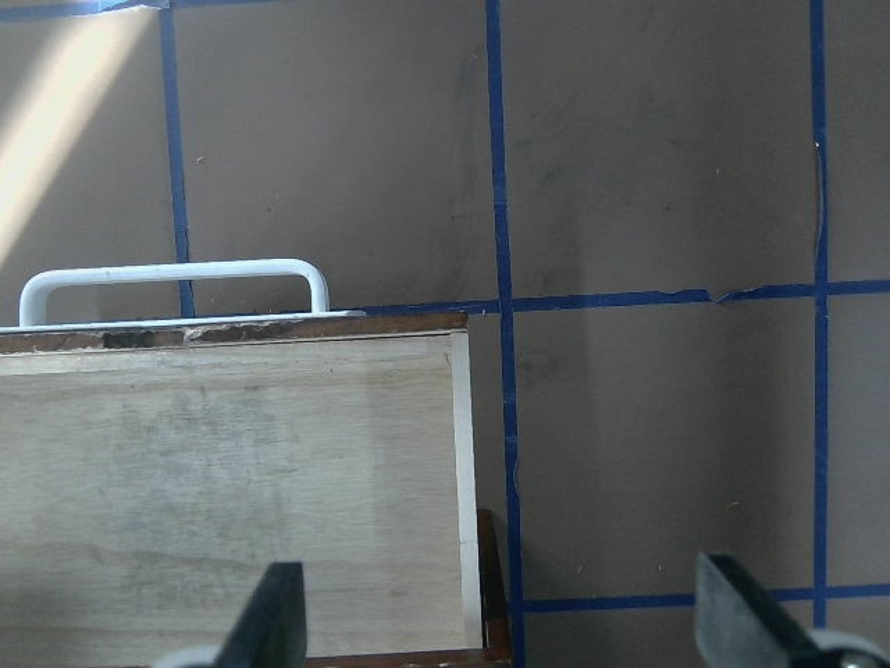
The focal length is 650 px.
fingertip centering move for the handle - left: 23 cm, up: 6 cm
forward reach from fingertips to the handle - 19 cm
